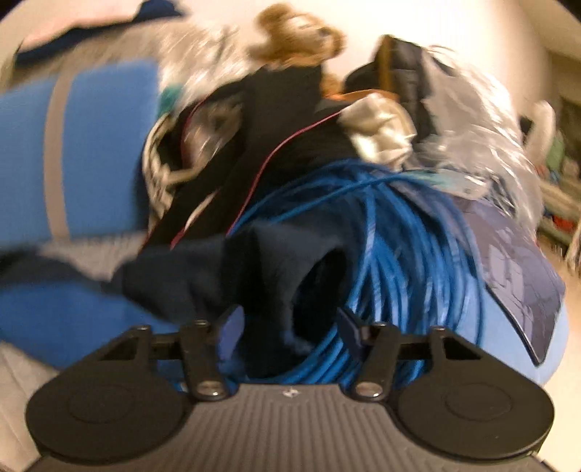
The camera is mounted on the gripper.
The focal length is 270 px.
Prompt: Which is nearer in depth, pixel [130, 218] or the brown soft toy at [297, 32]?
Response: Pixel [130, 218].

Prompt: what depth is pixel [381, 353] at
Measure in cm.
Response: 7.7 centimeters.

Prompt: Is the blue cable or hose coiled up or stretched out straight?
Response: coiled up

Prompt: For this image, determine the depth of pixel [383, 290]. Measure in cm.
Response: 19.5 centimeters.

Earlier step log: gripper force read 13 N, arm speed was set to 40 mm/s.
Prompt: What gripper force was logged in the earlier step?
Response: 13 N

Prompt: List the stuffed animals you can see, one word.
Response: bear

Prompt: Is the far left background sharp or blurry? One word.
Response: blurry

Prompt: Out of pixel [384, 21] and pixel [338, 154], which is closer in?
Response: Pixel [338, 154].

